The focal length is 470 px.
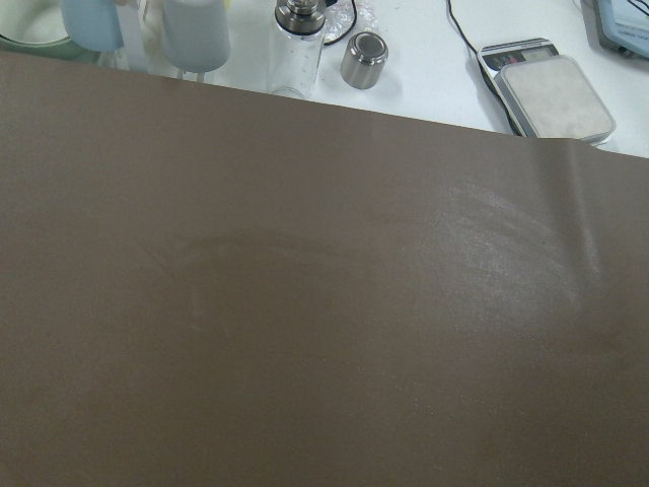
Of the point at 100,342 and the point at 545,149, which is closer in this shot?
the point at 100,342

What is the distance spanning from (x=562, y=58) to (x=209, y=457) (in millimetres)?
733

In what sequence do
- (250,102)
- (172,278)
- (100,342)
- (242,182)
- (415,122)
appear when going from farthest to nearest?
(415,122) > (250,102) > (242,182) > (172,278) > (100,342)

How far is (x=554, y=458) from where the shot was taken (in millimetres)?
419

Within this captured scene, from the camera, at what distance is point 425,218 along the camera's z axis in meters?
0.487

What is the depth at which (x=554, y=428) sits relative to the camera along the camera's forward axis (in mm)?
429

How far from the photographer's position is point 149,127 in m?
0.465

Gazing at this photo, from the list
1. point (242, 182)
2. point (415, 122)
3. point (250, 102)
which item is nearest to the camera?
point (242, 182)

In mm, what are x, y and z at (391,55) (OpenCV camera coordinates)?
(100, -286, 708)

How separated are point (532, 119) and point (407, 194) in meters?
0.293

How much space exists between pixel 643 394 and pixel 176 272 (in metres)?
0.462

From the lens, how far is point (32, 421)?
1.156ft

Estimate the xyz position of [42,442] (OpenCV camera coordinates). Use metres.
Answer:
(-0.210, 0.146, 0.349)

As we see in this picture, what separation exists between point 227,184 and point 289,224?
7.2 centimetres

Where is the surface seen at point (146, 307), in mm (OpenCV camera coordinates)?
(-151, 52, 400)

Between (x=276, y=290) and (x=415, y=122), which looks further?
(x=415, y=122)

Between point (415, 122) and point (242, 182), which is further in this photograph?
point (415, 122)

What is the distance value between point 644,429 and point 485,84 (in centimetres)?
50.5

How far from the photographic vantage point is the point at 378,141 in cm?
51.2

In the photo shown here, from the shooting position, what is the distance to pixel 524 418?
1.403 feet

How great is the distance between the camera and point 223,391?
387 mm

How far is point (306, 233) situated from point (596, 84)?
2.012ft

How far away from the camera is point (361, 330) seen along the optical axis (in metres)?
0.429
